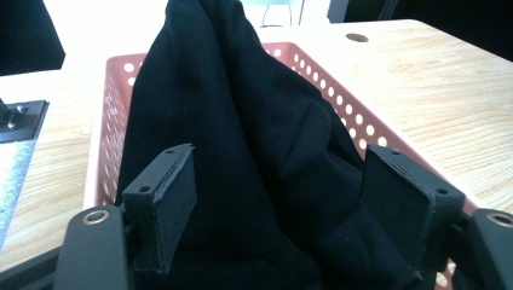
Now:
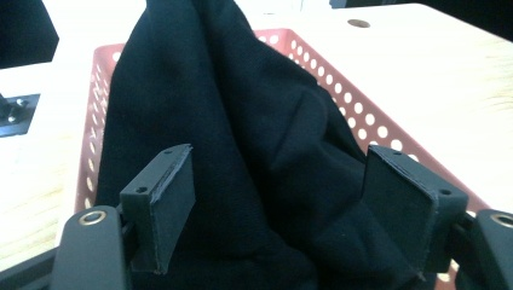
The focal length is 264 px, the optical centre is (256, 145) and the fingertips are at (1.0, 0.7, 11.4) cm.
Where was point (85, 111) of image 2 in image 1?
[100, 119]
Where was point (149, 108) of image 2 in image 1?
[170, 117]
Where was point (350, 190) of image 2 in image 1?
[352, 195]
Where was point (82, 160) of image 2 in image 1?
[100, 165]
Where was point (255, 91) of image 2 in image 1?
[267, 102]
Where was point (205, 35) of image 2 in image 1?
[222, 51]
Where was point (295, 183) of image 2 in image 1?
[303, 188]
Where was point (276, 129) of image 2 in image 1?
[286, 139]
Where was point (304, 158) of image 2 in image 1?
[311, 166]
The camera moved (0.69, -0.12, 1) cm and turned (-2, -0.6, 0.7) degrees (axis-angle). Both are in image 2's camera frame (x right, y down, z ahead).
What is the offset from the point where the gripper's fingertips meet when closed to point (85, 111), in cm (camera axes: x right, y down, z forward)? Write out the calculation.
Match in image 1: (100, 119)
Lens distortion: small
With the camera's turn undone = (100, 119) rotated by (2, 0.6, -0.7) degrees = (103, 112)
Shift in x = 103 − 85 = 18 px
Pixels from centre = 103 − 256 = -153 px
Depth = (focal length × move right − pixels from centre × move ahead) / shift = (264 × 0.69 − (-153) × 1) / 18 = (182.16 − (-153)) / 18 = 335.16 / 18 = 18.6 cm
Right of the camera ≈ -12.2 cm
Down from the camera ≈ -2.4 cm
From the fingertips = (right, down, depth) − fingertips = (-12.2, -2.4, 18.6) − (1.0, 0.7, 11.4) = (-13.2, -3.1, 7.2) cm
Between the fingers? no
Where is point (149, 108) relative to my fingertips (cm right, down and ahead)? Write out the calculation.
Match in image 1: (170, 117)
Lens distortion: small
With the camera's turn undone = (170, 117) rotated by (2, 0.6, -0.7) degrees = (172, 109)
Shift in x = 172 − 149 = 23 px
Pixels from centre = 172 − 256 = -84 px
Depth = (focal length × move right − pixels from centre × move ahead) / shift = (264 × 0.69 − (-84) × 1) / 23 = (182.16 − (-84)) / 23 = 266.16 / 23 = 11.6 cm
Right of the camera = (x − centre x) × depth / focal length = (149 − 256) × 11.6 / 264 = -4.7 cm
Down from the camera = (y − centre y) × depth / focal length = (108 − 145) × 11.6 / 264 = -1.6 cm
From the fingertips = (right, down, depth) − fingertips = (-4.7, -1.6, 11.6) − (1.0, 0.7, 11.4) = (-5.7, -2.3, 0.2) cm
Between the fingers? no
